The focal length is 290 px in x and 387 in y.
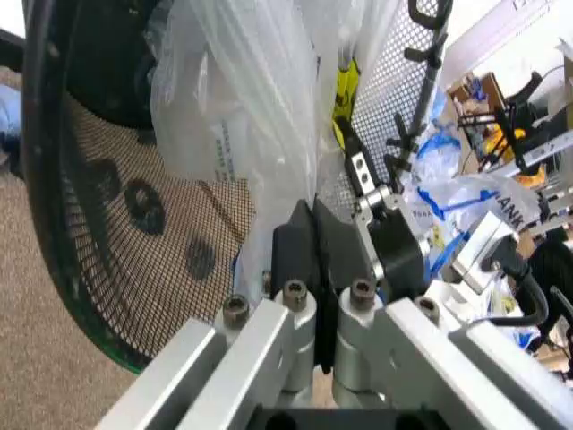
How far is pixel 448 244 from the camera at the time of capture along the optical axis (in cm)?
79.3

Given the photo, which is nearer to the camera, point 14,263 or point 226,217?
point 14,263

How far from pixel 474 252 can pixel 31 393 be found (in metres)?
0.49

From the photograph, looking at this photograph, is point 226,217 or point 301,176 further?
point 226,217

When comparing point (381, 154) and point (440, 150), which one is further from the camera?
point (440, 150)

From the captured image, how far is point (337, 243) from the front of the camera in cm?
11.3

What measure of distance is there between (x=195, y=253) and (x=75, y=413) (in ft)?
0.83

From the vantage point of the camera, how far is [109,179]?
0.48 metres

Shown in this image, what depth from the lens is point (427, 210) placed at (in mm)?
855

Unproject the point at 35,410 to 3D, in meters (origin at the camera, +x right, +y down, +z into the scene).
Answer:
(-0.300, 0.174, 0.347)

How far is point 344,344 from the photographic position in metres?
0.09

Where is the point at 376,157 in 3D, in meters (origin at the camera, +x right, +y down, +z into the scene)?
(0.077, -0.038, 0.242)

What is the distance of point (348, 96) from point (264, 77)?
0.12 m

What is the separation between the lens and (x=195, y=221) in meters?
0.58

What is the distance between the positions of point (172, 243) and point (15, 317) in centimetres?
22.3

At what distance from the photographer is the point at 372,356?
0.272 ft

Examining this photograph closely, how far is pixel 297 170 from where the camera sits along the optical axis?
143 mm

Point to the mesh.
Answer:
(125,225)
